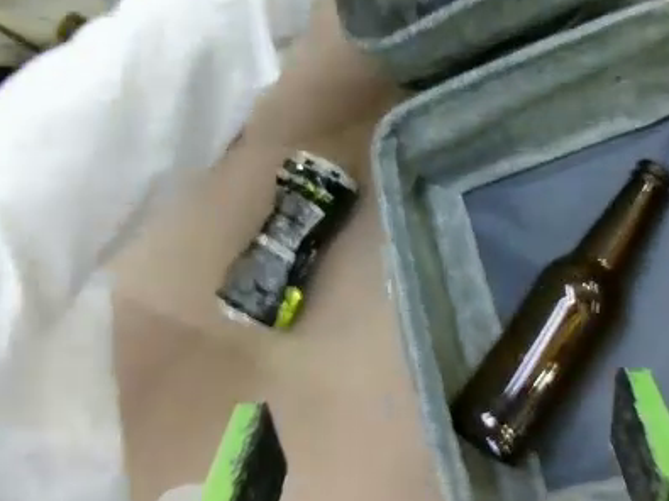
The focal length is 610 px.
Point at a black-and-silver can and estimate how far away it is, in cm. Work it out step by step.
Pixel: (283, 241)
Edges: (247, 319), (330, 162)
Size in pixels = √((330 − 247)² + (319 − 162)²) = 178 px
Actual size ≈ 12.5 cm
Distance = focal length × actual size ÷ size in pixels = 610 × 12.5 ÷ 178 = 42.8 cm
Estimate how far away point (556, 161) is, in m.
0.40
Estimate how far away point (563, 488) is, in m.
0.34
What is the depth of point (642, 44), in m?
0.34
